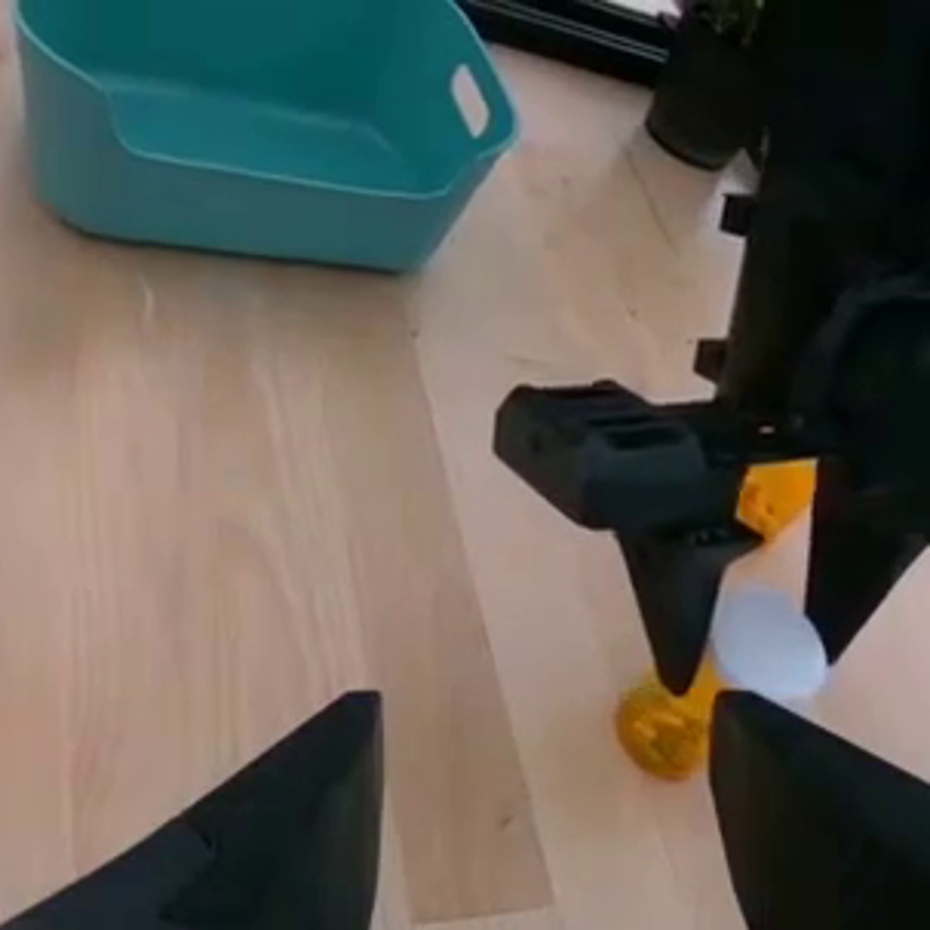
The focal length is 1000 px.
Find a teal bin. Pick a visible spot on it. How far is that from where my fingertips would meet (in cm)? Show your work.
Where the fingertips would meet: at (547, 725), depth ≈ 10.9 cm
Teal bin: at (271, 127), depth ≈ 49.3 cm
Ahead = object depth − fingertip depth = 49.3 − 10.9 = 38.4 cm
Right of the fingertips ≈ -10.0 cm
Down from the fingertips ≈ -23.2 cm
Straight-line distance = √(ahead² + right² + down²) = √(38.4² + (-10.0)² + (-23.2)²) = 46.0 cm
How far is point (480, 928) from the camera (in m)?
0.292
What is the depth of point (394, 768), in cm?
31.4
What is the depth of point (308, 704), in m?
0.316
